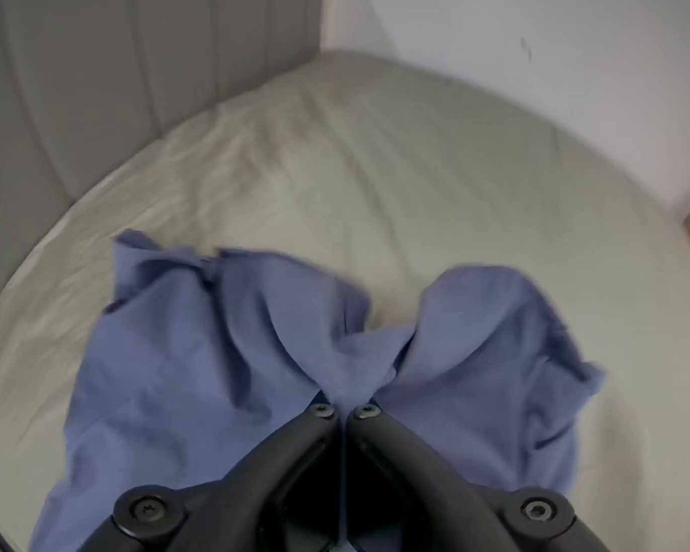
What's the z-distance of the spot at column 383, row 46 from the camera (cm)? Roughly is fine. 67
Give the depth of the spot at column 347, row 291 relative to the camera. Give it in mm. 217
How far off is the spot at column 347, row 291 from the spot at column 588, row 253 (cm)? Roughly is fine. 35
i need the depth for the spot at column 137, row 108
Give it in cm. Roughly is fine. 27
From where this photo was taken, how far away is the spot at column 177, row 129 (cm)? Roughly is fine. 35
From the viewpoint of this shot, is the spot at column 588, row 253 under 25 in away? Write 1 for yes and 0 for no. 1
